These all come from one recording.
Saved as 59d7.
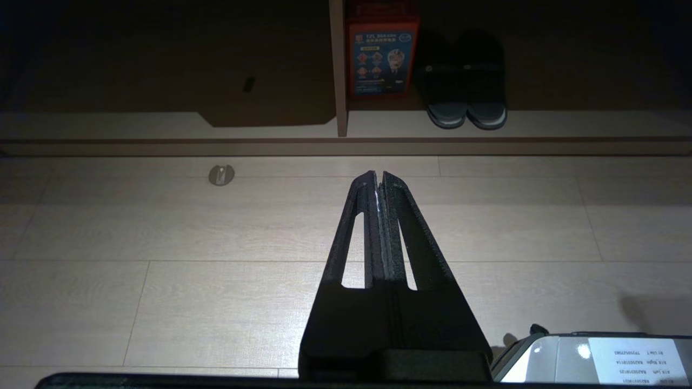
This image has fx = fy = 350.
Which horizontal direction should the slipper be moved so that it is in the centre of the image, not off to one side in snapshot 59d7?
Left.
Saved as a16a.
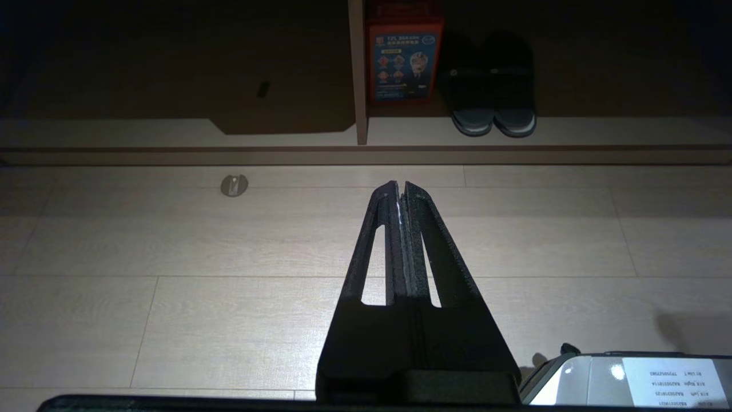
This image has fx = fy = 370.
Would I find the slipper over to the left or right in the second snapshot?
Right.
